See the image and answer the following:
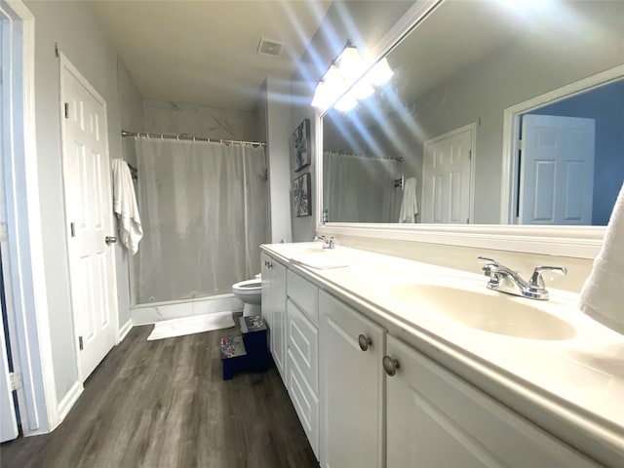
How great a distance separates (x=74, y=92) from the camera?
1.55m

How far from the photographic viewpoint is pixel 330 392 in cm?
82

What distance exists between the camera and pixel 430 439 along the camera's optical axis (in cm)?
44

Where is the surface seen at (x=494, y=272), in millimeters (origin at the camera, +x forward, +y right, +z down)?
(692, 498, 105)

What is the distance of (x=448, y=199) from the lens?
1025 mm

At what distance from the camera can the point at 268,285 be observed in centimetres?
168

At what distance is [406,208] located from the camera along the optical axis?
125 centimetres

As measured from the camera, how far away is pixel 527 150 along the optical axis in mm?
756

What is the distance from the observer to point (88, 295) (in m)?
1.67

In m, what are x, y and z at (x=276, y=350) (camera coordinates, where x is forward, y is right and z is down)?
(1.56, -0.22, 0.71)

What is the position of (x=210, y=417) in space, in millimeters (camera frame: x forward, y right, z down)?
(1312, -526, 949)

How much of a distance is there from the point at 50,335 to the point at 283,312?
115cm

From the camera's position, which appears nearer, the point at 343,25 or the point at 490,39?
the point at 490,39

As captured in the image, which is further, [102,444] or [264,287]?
[264,287]

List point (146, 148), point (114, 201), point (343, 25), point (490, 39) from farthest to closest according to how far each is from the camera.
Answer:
point (146, 148) → point (114, 201) → point (343, 25) → point (490, 39)

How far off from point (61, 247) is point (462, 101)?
2.05m

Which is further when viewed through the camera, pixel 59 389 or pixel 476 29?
pixel 59 389

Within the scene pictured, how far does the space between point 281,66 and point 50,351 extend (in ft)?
9.08

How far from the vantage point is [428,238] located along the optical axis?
3.49 ft

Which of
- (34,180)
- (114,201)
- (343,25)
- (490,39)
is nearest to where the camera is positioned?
(490,39)

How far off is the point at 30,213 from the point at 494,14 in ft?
6.50

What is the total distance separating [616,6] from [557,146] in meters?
0.30

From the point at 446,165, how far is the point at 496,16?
48 centimetres
